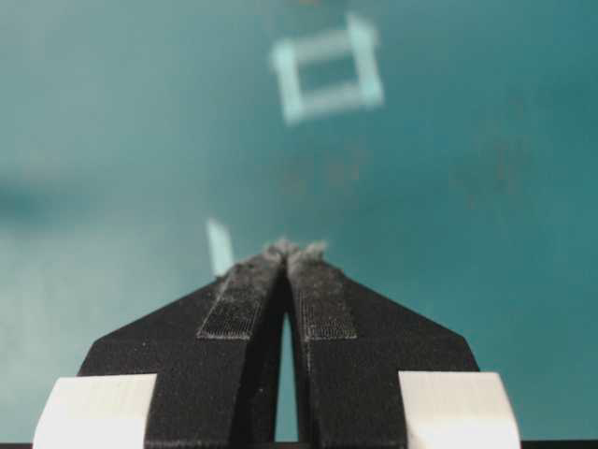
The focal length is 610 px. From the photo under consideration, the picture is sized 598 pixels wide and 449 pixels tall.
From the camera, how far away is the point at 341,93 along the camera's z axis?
1.297 feet

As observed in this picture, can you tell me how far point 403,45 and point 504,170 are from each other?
109mm

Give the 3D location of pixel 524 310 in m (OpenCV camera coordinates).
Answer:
(0.123, 0.041, 0.326)

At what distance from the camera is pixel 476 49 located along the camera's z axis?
15.15 inches

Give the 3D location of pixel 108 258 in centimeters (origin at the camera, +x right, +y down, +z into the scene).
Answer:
(-11.8, 1.6, 38.6)

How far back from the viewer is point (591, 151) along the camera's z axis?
0.349m

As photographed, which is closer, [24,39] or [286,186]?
[286,186]

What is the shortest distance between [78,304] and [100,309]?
0.016 metres

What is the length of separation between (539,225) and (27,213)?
0.325 meters

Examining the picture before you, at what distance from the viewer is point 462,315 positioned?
0.331 metres

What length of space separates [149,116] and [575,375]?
0.306m

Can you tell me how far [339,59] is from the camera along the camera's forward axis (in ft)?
1.326

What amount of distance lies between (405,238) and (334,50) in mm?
142

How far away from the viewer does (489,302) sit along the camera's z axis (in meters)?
0.331

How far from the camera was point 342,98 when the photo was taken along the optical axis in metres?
0.394

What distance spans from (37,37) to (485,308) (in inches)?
14.83

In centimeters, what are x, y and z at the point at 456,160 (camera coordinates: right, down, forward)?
(9.6, -4.3, 36.3)

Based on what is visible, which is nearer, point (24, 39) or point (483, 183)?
point (483, 183)

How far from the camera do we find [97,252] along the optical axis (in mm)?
389

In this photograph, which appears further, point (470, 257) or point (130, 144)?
point (130, 144)

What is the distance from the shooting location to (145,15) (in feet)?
1.463
